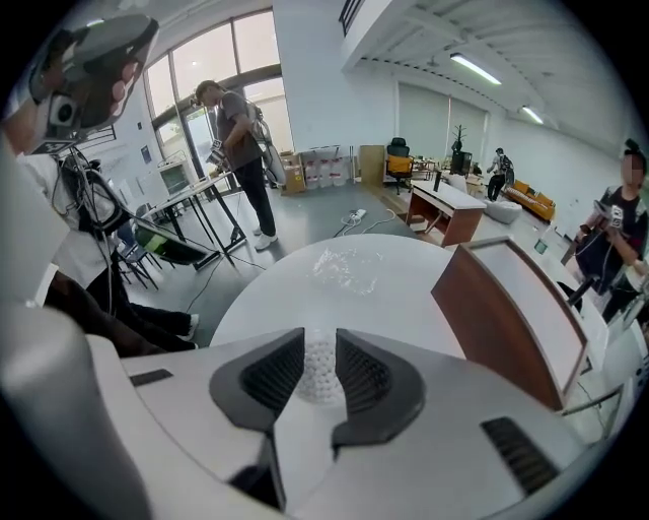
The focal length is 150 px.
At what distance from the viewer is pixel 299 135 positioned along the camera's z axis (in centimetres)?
280.6

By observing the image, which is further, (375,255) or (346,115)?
(346,115)

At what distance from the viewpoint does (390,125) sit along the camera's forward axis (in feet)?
8.992

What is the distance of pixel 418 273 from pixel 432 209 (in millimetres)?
1614

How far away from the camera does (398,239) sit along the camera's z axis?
13.15 inches

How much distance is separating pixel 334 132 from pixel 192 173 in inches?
150.80

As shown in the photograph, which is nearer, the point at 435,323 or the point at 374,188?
the point at 435,323

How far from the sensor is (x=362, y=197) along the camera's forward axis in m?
2.420

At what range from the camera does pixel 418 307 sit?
0.201 metres

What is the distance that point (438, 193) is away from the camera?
105.6cm

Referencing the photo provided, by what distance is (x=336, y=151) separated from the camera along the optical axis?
279.1 centimetres

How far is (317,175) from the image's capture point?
2994mm

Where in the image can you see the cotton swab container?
(321, 371)

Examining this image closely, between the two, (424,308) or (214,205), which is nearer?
(424,308)

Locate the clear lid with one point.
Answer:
[347,269]

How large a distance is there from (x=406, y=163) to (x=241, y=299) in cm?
409.7

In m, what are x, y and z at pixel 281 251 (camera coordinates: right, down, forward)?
(-0.418, -0.045, 1.533)

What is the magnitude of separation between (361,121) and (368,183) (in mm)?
1453

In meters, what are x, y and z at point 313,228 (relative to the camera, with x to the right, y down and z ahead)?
(-0.100, -0.334, 1.815)
